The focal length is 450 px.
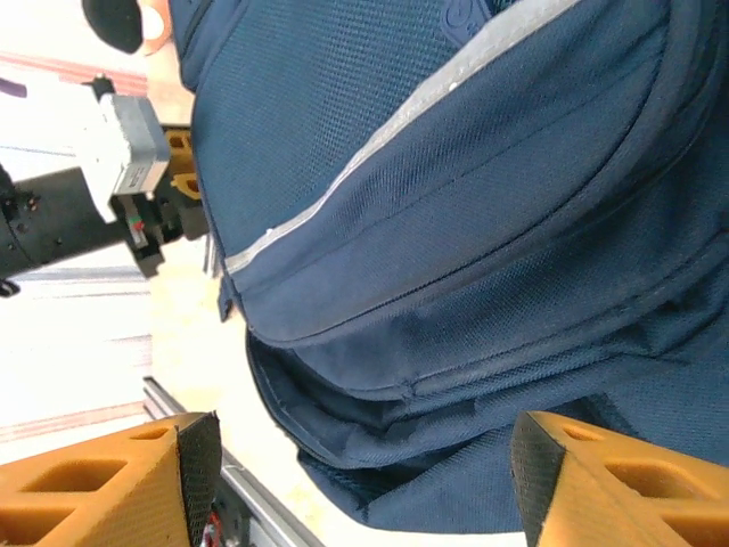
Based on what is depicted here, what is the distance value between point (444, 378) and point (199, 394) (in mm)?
439

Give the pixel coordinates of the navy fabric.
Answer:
(456,227)

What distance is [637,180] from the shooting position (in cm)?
12.0

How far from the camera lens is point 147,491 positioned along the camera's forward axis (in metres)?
0.066

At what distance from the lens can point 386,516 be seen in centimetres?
22.5

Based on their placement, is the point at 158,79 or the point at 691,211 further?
the point at 158,79

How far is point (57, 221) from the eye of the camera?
259 mm

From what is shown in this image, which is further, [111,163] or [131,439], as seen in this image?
[111,163]

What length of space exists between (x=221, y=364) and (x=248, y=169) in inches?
12.16

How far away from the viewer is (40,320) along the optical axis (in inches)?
25.79

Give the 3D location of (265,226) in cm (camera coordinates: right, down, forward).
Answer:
(-4.5, -2.1, 20.1)

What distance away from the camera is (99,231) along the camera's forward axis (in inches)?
10.68

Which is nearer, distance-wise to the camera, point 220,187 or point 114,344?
point 220,187

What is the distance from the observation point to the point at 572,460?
6.9cm

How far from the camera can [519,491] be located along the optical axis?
0.297ft

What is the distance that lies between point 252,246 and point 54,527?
0.160 metres

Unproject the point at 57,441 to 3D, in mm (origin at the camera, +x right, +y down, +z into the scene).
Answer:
(-478, 262, 681)

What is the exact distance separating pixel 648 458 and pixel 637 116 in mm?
80
